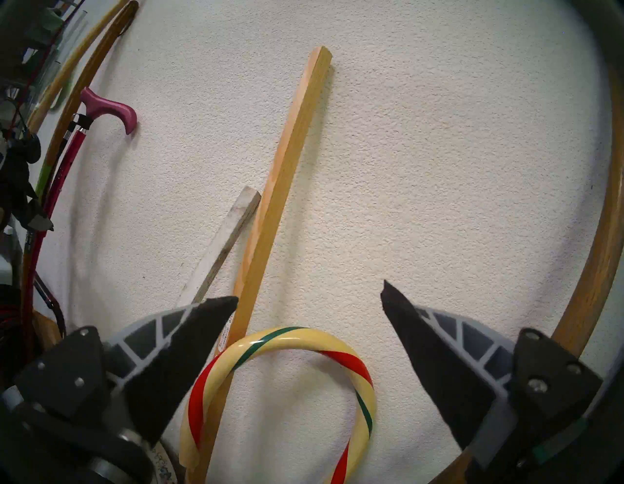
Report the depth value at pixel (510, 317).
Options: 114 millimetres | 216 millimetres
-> 216 millimetres
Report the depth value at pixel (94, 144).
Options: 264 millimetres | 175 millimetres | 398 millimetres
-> 398 millimetres
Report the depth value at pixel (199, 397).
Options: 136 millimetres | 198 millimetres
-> 198 millimetres
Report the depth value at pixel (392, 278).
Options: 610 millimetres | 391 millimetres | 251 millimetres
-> 251 millimetres
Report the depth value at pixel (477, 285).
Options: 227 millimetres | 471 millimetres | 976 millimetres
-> 227 millimetres
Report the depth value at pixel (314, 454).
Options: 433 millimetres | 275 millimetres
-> 275 millimetres
